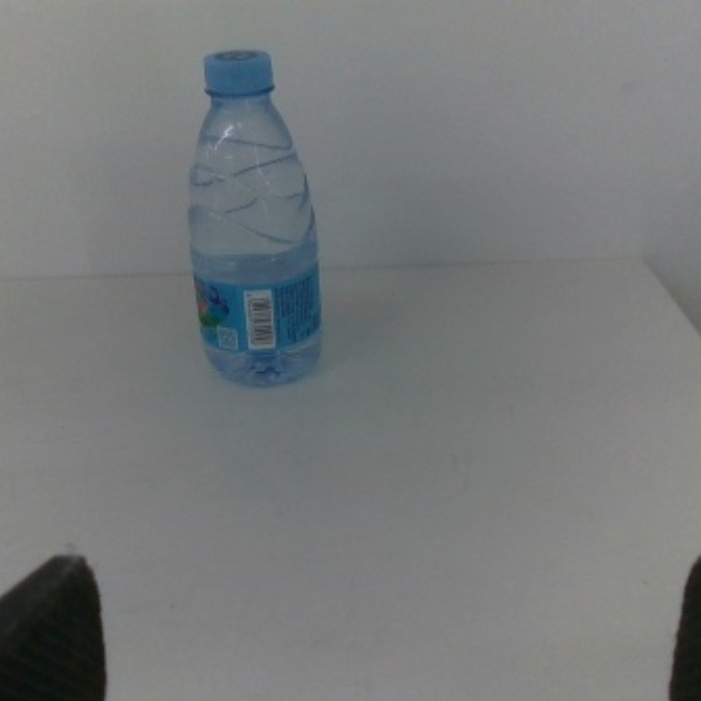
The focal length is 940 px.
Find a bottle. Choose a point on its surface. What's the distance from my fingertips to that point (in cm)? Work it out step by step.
Where the fingertips would meet: pixel (385, 635), depth ≈ 11.9 cm
Bottle: pixel (249, 215), depth ≈ 46.2 cm
Ahead = object depth − fingertip depth = 46.2 − 11.9 = 34.3 cm
Right of the fingertips ≈ -4.5 cm
Down from the fingertips ≈ -11.3 cm
Straight-line distance = √(ahead² + right² + down²) = √(34.3² + (-4.5)² + (-11.3)²) = 36.4 cm
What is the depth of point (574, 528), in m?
0.395
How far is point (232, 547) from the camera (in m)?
0.390
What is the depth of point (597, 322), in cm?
56.4
